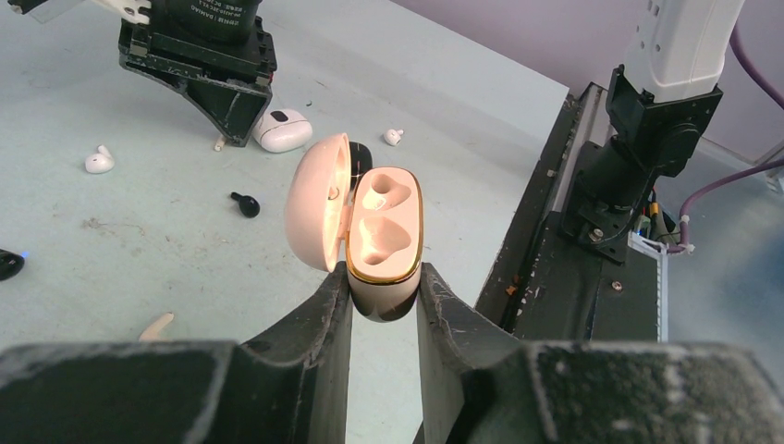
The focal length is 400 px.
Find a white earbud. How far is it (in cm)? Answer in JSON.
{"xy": [99, 164], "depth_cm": 30.4}
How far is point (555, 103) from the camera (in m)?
0.595
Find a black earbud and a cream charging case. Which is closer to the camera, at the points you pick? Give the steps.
Black earbud: at (249, 205), depth ≈ 31.3 cm
Cream charging case: at (376, 221), depth ≈ 12.1 cm
Depths: 12.1 < 31.3
Answer: cream charging case
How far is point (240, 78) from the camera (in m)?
0.296
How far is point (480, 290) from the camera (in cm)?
33.0
